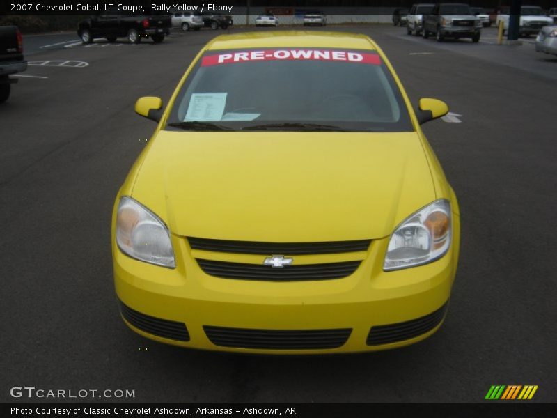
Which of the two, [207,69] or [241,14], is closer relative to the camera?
[207,69]

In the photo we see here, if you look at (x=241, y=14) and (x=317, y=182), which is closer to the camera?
(x=317, y=182)

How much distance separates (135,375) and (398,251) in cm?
145

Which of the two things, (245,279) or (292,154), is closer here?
(245,279)

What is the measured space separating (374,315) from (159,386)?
1120 mm

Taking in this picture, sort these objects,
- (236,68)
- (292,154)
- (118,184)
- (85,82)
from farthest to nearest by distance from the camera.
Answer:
(85,82), (118,184), (236,68), (292,154)

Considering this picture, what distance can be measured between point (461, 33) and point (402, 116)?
30.6m

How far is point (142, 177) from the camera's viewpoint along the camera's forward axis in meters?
3.47

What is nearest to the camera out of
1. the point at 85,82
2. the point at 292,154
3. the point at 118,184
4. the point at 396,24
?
the point at 292,154

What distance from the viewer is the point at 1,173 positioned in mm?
7367

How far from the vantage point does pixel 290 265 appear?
288 cm

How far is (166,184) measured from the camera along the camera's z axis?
3.34 m

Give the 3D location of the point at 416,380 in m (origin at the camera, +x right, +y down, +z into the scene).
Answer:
(0.68, 0.85, 3.21)

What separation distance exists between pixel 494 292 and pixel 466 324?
56 cm

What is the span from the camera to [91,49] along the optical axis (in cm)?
2862

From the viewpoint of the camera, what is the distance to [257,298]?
2.81 meters

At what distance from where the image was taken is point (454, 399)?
3049mm

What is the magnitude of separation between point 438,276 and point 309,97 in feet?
5.98

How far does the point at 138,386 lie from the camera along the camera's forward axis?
3.15 meters

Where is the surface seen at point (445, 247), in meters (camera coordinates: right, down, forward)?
(0.81, 0.19, 3.13)

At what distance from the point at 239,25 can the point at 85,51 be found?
39375mm

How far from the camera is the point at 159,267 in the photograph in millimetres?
3012

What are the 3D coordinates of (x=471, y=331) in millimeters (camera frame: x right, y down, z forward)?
(1105, 701, 3711)
